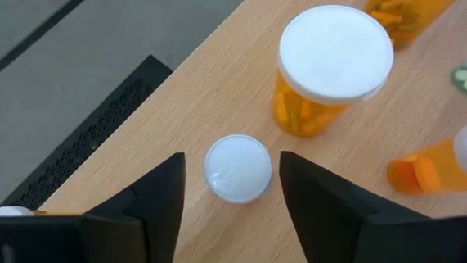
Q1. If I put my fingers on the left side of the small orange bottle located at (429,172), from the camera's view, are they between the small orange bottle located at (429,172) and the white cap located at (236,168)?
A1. Yes.

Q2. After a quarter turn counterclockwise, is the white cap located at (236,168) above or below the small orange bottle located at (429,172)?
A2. Below.

